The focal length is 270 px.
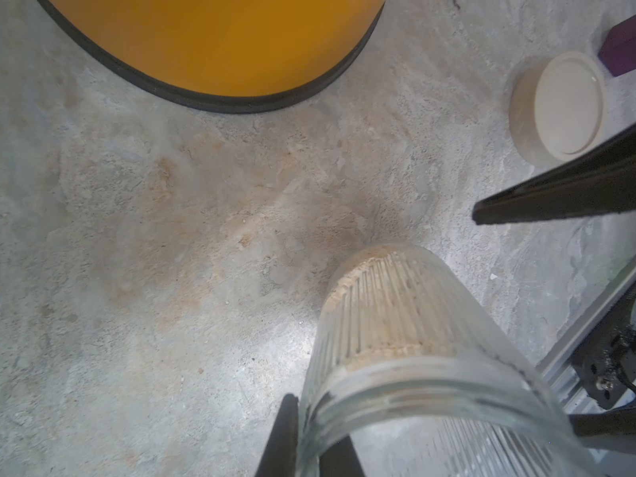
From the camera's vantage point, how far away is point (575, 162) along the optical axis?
8.8 centimetres

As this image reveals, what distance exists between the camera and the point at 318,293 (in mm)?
191

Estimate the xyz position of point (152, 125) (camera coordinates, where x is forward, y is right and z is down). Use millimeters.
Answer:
(156, -97, -62)

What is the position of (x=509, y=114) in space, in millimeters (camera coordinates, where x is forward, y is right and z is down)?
(231, 159, -96)

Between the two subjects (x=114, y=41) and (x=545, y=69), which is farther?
(x=545, y=69)

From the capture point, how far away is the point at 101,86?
0.148 m

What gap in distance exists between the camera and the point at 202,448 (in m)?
0.172

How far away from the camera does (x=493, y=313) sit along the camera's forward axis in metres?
0.238

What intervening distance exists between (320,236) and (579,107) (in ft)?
0.799

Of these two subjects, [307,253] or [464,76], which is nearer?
[307,253]

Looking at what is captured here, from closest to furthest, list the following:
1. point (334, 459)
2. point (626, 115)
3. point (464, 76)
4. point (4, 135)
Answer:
point (334, 459) → point (4, 135) → point (464, 76) → point (626, 115)

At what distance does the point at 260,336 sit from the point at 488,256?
20.0cm

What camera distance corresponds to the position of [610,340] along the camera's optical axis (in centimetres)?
26.4

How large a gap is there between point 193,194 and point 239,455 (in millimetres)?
170

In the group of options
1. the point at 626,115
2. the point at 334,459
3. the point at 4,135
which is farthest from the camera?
the point at 626,115

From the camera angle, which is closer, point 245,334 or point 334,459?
point 334,459

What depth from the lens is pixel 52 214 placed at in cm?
14.4

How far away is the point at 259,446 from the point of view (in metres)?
0.183

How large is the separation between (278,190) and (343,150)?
0.176ft

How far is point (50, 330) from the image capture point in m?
0.146

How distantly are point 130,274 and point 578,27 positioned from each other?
1.312ft

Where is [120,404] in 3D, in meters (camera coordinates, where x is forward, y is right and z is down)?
(0.158, -0.122, 0.096)

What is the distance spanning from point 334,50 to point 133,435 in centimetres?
25.8
